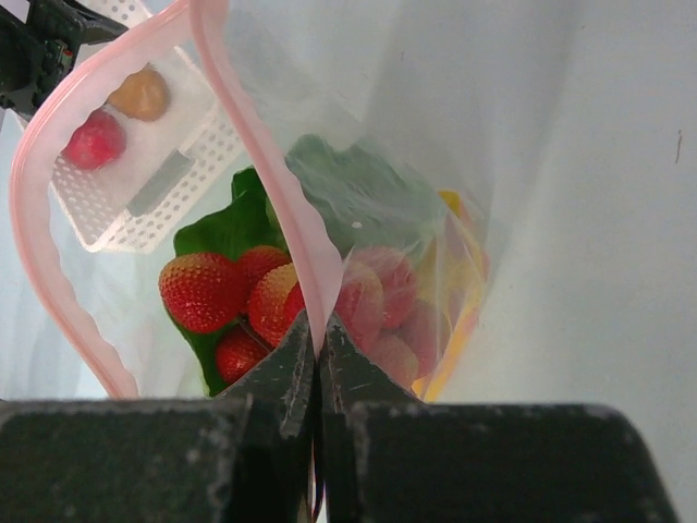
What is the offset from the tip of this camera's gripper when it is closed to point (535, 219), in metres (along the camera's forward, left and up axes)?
(0.238, -0.160, 0.052)

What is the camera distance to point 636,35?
38.0 cm

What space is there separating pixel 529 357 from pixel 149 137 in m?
0.469

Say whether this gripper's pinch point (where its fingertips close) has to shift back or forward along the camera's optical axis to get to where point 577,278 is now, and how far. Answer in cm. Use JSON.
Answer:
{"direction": "forward", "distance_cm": 22.0}

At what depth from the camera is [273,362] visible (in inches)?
3.81

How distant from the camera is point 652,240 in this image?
0.355 meters

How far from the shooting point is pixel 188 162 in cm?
44.6

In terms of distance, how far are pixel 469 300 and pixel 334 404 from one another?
0.328m

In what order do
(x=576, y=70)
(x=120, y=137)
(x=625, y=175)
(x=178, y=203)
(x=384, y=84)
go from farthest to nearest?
(x=120, y=137)
(x=178, y=203)
(x=384, y=84)
(x=576, y=70)
(x=625, y=175)

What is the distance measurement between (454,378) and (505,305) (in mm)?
73

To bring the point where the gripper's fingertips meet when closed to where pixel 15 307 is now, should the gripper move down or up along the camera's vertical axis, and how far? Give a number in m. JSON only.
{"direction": "down", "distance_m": 0.046}

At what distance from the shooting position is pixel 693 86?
0.361m

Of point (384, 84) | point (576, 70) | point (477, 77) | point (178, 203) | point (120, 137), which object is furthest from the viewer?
point (120, 137)

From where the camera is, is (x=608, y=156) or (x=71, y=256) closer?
(x=608, y=156)

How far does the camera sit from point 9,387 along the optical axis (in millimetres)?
596

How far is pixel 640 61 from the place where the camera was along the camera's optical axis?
1.235 feet

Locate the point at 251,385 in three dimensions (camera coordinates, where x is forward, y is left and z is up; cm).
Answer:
(8.4, 1.8, -2.3)

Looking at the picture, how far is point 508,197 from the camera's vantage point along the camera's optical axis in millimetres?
398

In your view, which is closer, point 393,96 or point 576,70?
point 576,70

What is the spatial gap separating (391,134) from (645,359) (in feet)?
0.900

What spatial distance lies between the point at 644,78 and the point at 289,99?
30.8cm

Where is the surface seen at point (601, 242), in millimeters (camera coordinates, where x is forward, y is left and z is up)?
(367, -192, 14)

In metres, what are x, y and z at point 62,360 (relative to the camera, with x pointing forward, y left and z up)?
(0.564, 0.361, -0.124)

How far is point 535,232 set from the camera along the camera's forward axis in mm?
386

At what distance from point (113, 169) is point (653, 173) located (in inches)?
21.75

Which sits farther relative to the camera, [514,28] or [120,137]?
[120,137]

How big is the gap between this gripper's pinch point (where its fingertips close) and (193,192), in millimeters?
393
